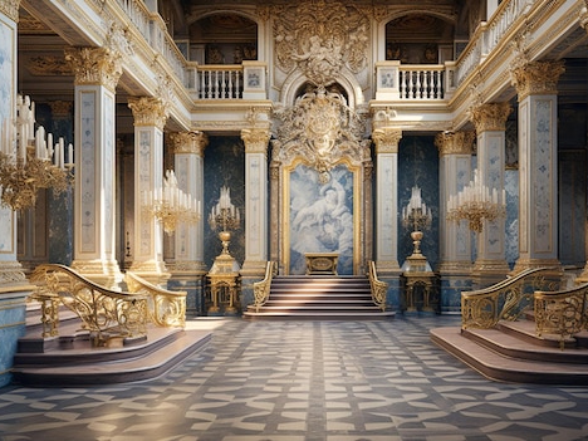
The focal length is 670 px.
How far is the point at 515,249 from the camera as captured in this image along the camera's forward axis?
17.8 m

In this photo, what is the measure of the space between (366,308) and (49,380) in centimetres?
1009

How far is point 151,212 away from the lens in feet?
45.7

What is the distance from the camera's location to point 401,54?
66.5ft

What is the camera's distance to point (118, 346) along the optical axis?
29.6ft

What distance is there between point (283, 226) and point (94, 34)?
949 centimetres

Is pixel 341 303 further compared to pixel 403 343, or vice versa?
pixel 341 303

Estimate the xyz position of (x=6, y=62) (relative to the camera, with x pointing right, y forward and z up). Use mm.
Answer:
(-3297, 7831, 1820)

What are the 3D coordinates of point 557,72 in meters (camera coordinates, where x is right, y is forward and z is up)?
(4.64, 11.69, 2.61)

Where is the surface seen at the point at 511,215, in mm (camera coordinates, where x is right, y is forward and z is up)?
(5801, 17673, 134)

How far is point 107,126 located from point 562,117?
1171 cm

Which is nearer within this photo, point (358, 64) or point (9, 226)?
point (9, 226)

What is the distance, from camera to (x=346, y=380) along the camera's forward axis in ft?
26.2

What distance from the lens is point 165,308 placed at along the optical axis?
12990 millimetres

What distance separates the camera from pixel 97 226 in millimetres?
10902

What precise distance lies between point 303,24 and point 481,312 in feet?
36.0

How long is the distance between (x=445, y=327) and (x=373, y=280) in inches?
152

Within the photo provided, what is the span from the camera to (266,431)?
5628 millimetres

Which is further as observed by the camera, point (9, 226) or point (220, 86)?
point (220, 86)

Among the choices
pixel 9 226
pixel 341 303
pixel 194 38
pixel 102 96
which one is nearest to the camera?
pixel 9 226

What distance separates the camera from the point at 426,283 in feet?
58.5

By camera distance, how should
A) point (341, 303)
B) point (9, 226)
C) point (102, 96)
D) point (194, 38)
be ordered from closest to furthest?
point (9, 226), point (102, 96), point (341, 303), point (194, 38)

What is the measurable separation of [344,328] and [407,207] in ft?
19.2
